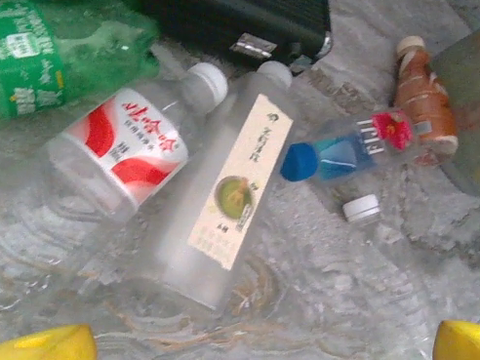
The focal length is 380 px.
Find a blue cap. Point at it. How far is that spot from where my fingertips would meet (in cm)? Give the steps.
Where the fingertips would meet: pixel (262, 344), depth ~ 9.3 cm
Blue cap: pixel (299, 166), depth ~ 30.3 cm
Ahead = object depth - fingertip depth = 30.3 - 9.3 = 21.0 cm
Right of the fingertips ~ 3.1 cm
Down from the fingertips ~ -6.2 cm
Total distance = sqrt(ahead**2 + right**2 + down**2) = sqrt(21.0**2 + 3.1**2 + (-6.2)**2) = 22.1 cm
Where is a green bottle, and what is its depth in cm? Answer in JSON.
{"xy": [21, 56], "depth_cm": 19.0}
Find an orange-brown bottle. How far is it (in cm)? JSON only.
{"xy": [420, 92], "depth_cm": 41.7}
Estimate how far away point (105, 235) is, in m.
0.25
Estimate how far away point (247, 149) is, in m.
0.26
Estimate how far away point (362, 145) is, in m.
0.33
